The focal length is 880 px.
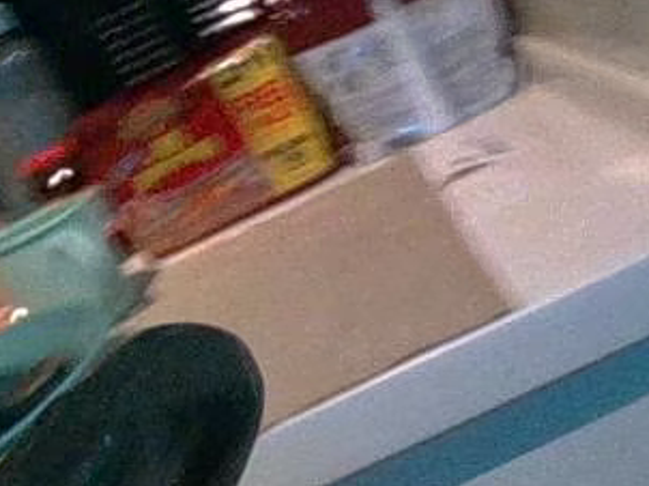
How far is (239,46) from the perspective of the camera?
654 mm

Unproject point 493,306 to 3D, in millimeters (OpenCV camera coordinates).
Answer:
(66, 25, 338)

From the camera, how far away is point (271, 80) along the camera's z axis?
64.9 centimetres

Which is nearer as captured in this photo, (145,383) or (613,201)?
(145,383)

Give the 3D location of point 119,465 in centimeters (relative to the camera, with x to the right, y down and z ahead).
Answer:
(-1.6, 1.8, 7.1)

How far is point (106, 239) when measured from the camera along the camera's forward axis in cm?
57.4

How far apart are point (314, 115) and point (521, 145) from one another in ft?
0.63

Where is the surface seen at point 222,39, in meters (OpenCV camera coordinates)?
(-0.073, -0.148, 0.668)

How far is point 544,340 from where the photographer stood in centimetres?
32.9

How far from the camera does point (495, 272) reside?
1.206 ft

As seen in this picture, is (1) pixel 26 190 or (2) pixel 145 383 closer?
(2) pixel 145 383

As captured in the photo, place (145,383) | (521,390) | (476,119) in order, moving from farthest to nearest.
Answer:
(476,119) > (521,390) > (145,383)

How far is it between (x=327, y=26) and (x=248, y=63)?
6.4cm

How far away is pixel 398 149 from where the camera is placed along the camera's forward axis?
639mm

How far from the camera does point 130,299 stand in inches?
22.37

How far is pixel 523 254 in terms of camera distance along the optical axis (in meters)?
0.37

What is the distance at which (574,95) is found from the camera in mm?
543

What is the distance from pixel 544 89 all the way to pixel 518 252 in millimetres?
259

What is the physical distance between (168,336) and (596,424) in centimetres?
29.8

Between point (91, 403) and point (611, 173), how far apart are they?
370mm

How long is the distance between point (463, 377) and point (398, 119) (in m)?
0.34

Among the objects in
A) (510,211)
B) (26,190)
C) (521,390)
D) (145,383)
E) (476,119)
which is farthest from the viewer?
(26,190)

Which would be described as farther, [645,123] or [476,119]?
[476,119]
